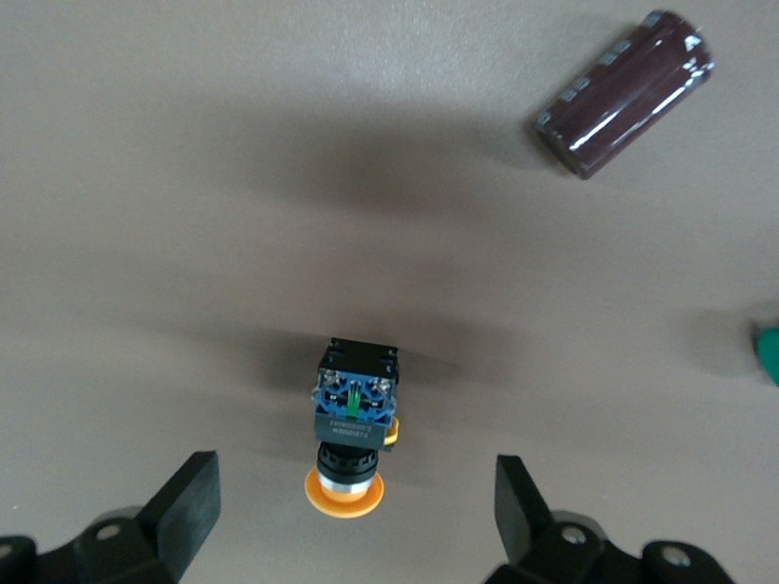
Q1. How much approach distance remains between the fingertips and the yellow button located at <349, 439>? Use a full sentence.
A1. For the fingertips to be even with the yellow button located at <349, 439>, the arm must advance 4.7 cm.

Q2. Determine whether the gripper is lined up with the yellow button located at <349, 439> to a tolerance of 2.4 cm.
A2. Yep.

